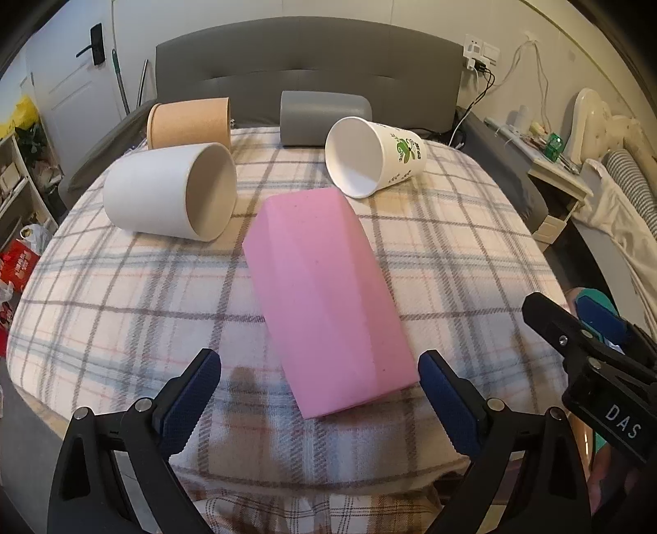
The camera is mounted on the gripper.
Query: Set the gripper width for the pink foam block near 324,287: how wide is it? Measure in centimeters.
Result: 5.9 cm
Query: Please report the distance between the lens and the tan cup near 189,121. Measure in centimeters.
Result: 19.6 cm
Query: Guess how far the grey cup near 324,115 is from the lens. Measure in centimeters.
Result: 22.8 cm
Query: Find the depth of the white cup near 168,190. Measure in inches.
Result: 5.0 in
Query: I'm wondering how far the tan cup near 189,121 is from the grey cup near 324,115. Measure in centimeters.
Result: 14.3 cm
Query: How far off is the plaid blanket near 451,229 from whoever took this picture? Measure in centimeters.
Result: 20.2 cm
